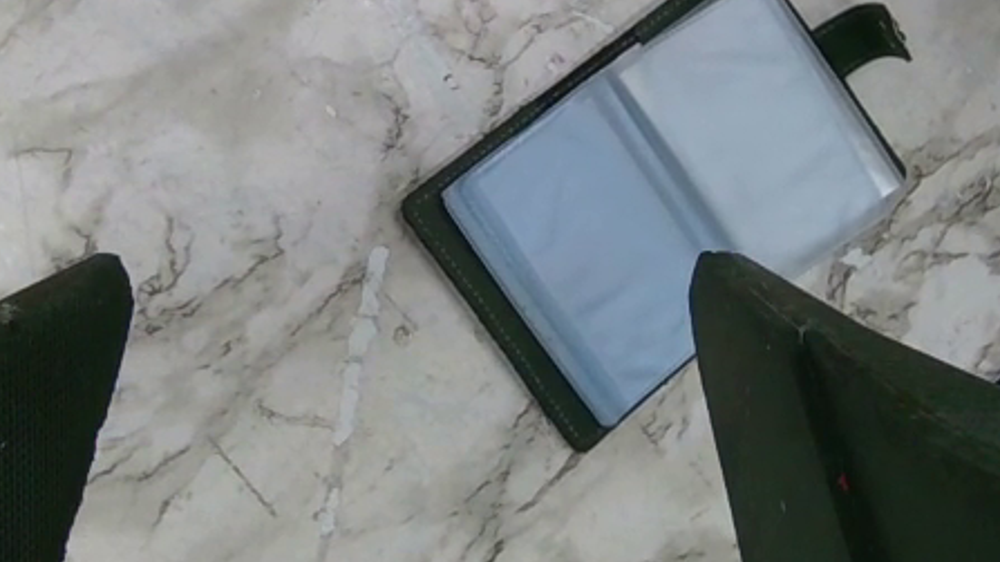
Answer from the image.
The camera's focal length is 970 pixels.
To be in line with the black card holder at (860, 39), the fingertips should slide 0.155 m to the right.
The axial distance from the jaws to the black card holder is 0.172 m.
